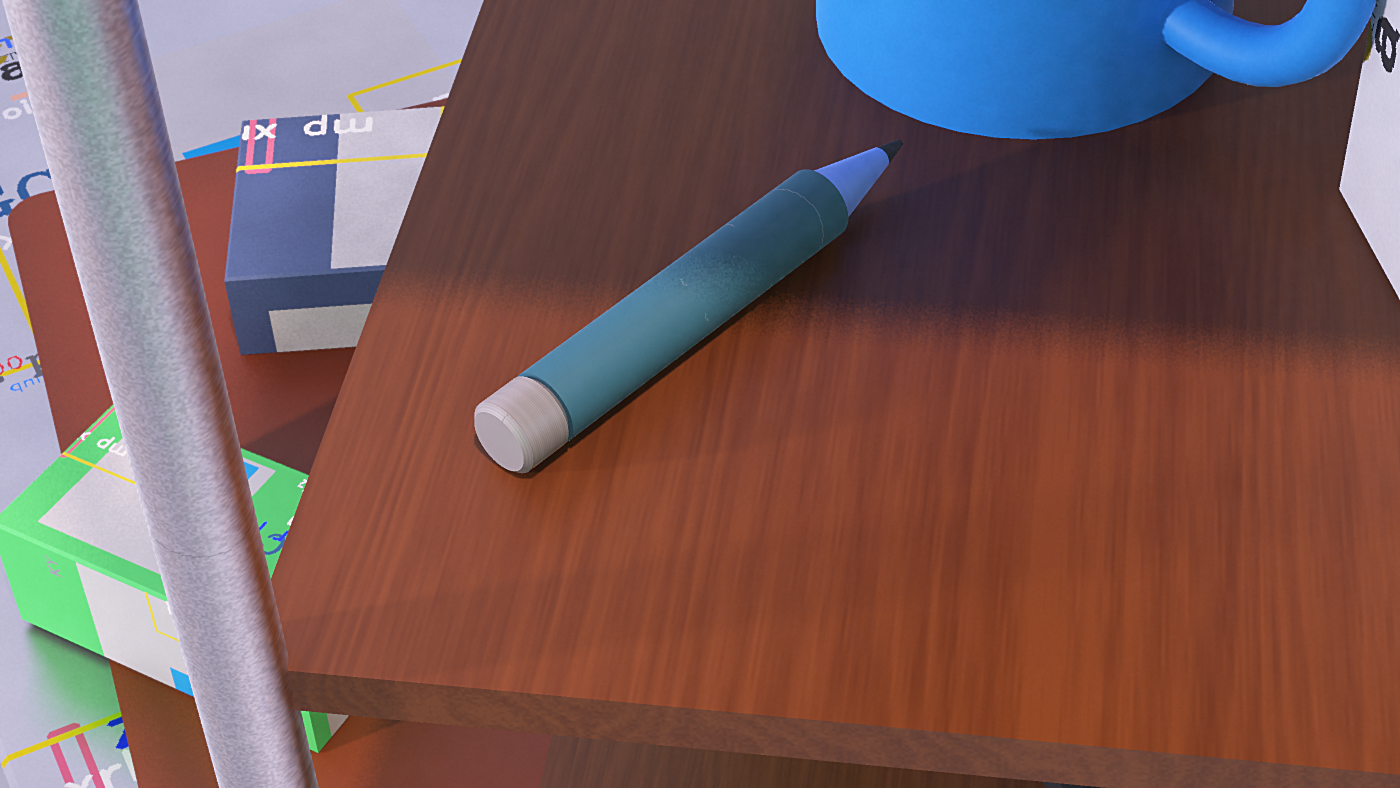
Between the marker near x=672, y=311 and the spot at pixel x=228, y=426, the one that comes first in depth is the spot at pixel x=228, y=426.
Checking the spot at pixel x=360, y=431 against the spot at pixel x=70, y=493, the farther from the camera turns out to be the spot at pixel x=70, y=493.
The actual distance between the marker near x=672, y=311 and the spot at pixel x=360, y=431 is close to 5.1 centimetres.
